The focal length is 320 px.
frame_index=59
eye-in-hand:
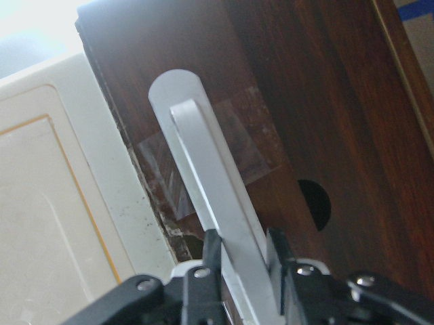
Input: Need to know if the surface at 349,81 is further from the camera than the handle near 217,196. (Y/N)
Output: Y
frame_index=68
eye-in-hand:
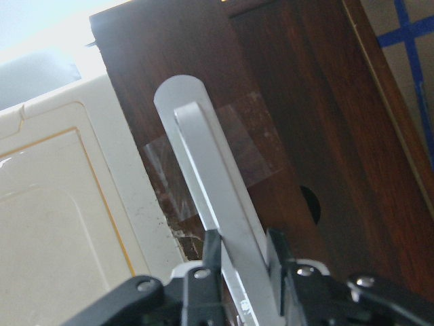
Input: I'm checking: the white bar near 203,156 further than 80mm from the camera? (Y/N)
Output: Y
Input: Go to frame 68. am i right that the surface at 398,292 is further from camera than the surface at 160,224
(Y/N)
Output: N
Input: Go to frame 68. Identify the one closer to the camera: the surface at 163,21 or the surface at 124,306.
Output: In the comparison between the surface at 163,21 and the surface at 124,306, the closer to the camera is the surface at 124,306.
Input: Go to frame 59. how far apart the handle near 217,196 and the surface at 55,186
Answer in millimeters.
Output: Going straight from the handle near 217,196 to the surface at 55,186 covers 127mm.
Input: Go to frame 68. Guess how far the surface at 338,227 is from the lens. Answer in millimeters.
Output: In camera coordinates, the surface at 338,227 has a depth of 245mm.
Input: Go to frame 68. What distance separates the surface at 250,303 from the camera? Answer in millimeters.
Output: The distance from the camera to the surface at 250,303 is 147mm.
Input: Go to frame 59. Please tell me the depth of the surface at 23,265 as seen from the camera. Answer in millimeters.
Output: The camera is separated from the surface at 23,265 by 212mm.
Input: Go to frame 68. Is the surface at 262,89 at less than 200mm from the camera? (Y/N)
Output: N
